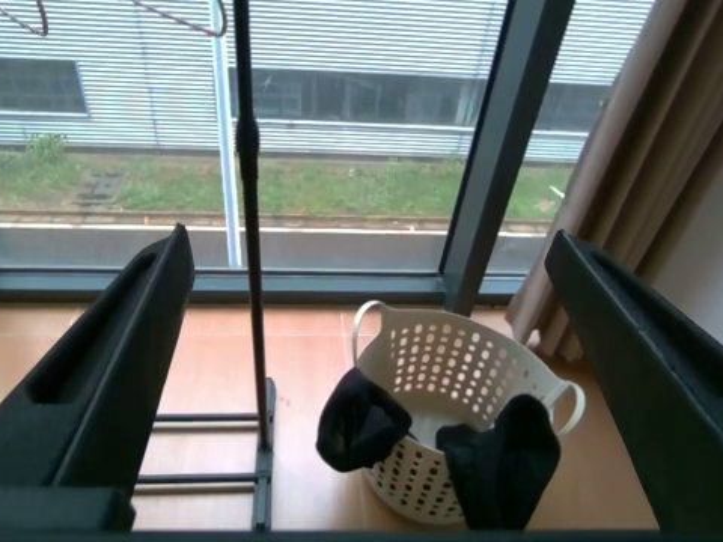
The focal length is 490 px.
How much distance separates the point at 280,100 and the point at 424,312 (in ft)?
2.121

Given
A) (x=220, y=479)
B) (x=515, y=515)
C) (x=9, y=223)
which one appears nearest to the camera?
(x=515, y=515)

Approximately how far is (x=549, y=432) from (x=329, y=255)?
2.922 feet

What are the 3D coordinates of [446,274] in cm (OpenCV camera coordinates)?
(27.5, 1.2, 161.0)

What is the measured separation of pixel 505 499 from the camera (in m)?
0.818

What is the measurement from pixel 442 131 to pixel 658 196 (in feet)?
1.817

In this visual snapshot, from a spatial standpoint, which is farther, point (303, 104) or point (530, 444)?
point (303, 104)

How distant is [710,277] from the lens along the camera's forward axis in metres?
1.182

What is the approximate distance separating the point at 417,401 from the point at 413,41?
904 mm

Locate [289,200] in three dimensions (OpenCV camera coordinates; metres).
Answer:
(-0.209, -0.206, 1.433)

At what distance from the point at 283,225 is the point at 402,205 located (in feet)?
1.195

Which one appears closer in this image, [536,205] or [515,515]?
[515,515]

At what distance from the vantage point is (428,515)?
105.1 centimetres

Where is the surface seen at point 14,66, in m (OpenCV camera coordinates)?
(-0.824, -0.486, 1.116)

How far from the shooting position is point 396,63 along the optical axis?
123.8 centimetres

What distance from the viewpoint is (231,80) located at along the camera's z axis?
1201 mm

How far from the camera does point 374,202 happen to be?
4.847 ft

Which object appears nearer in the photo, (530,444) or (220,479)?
(530,444)

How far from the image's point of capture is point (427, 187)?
4.822ft

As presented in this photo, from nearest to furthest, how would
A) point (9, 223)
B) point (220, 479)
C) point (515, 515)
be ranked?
1. point (515, 515)
2. point (220, 479)
3. point (9, 223)

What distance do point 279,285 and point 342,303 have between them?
0.210 meters

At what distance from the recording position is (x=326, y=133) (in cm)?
132.0

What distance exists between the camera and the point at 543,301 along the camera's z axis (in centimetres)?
140.5
